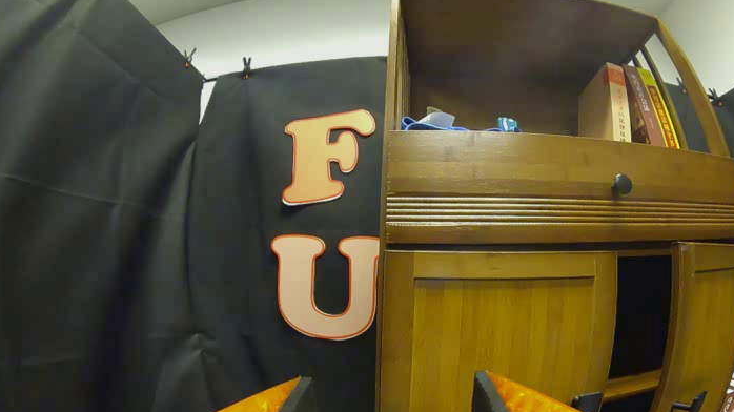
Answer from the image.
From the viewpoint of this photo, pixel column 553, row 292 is thirty-one centimetres away.
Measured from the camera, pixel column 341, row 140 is ninety-two centimetres away.
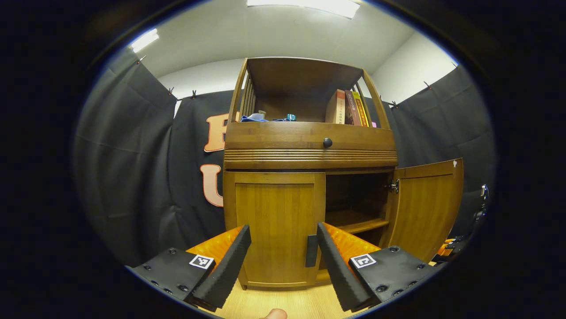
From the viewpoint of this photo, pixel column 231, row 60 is one hundred forty-six centimetres away.
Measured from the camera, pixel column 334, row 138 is thirty-seven centimetres away.
